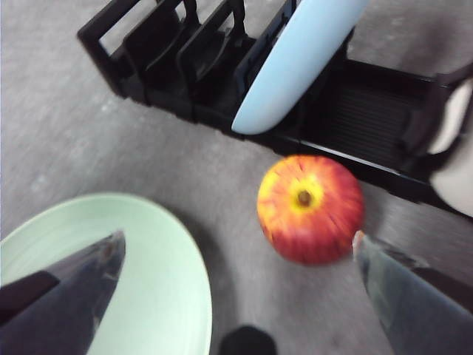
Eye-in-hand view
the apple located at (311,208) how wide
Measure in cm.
6.4cm
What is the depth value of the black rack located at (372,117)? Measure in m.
0.295m
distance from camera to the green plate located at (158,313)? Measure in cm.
24.2cm
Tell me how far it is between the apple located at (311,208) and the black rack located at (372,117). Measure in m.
0.140m
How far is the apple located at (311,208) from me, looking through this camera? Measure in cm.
19.9cm
